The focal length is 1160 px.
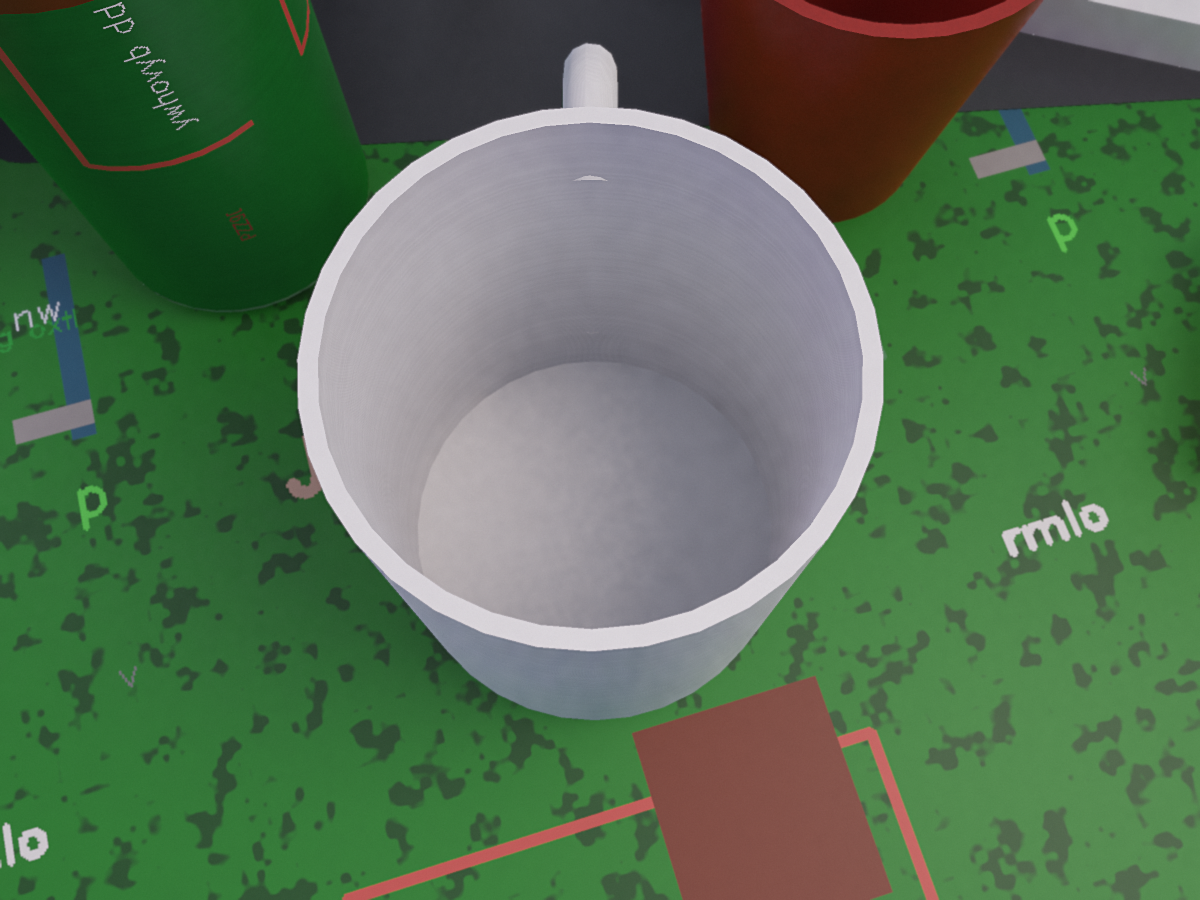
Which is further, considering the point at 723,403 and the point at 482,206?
the point at 723,403

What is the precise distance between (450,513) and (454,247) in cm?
7.9

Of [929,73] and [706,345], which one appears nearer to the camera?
[929,73]

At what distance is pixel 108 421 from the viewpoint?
28.0 cm

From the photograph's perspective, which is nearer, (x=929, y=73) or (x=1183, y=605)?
(x=929, y=73)

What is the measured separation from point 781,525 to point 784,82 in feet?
0.300

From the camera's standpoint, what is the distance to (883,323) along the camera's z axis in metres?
0.287

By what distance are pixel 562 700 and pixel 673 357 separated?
0.278 ft

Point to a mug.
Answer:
[590,396]

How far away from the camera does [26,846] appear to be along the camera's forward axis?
9.82 inches

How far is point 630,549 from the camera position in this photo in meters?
0.266

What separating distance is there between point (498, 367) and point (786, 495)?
0.072 m

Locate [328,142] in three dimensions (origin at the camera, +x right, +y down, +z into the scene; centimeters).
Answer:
(-6.0, -6.8, 25.6)

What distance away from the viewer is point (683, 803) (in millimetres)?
252

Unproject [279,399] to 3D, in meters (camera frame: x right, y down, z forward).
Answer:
(-0.078, -0.012, 0.281)

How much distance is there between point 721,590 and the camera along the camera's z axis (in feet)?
0.861

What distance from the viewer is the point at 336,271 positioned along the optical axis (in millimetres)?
178

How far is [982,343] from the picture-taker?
11.25 inches
